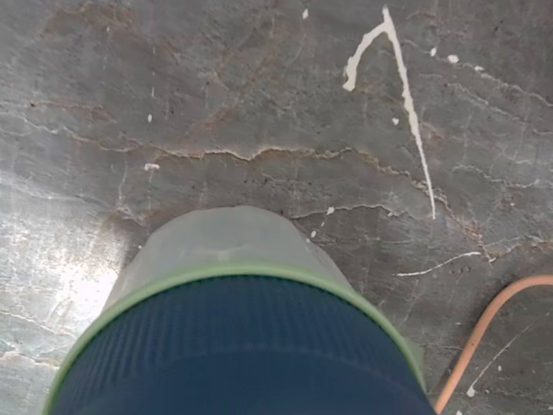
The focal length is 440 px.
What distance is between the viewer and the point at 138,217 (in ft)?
0.474

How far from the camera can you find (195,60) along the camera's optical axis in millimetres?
134

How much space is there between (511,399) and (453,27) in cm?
14.9

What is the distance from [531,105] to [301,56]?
82 millimetres

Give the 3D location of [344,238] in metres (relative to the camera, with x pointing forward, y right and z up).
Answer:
(0.160, 0.024, -0.011)

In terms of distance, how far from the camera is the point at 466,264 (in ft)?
0.563

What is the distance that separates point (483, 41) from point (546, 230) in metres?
0.073

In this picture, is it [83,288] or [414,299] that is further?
[414,299]

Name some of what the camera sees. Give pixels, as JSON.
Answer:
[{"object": "navy grinder", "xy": [218, 371]}]

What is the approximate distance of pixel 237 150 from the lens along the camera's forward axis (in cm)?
14.4

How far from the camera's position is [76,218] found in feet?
0.462

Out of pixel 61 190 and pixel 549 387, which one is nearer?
pixel 61 190

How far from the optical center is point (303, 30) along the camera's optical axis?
13.8 cm

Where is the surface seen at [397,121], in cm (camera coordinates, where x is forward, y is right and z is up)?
(15.1, 4.0, 2.6)

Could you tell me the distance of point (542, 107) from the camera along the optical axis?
0.521 feet

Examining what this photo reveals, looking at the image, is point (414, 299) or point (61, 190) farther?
point (414, 299)

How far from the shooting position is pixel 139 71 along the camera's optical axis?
0.132 metres
